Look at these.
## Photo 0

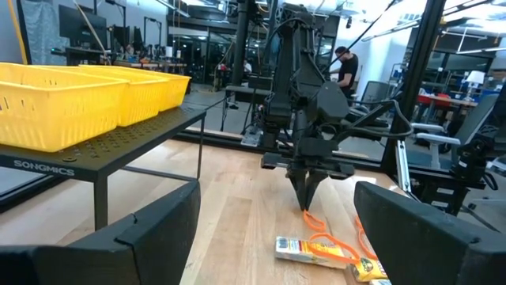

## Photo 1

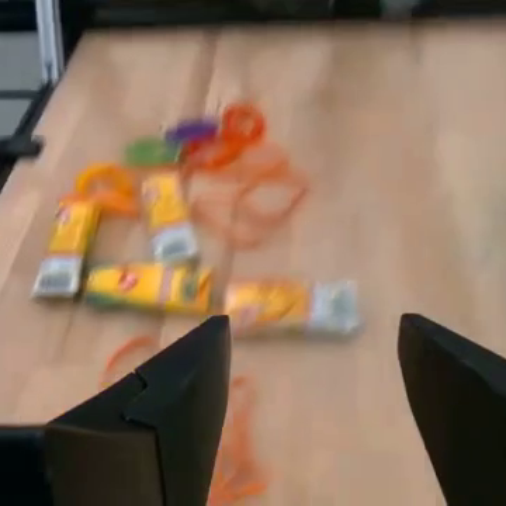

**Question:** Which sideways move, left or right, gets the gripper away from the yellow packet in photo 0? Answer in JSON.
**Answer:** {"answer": "left"}

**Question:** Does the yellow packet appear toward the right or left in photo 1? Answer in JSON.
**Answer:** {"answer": "left"}

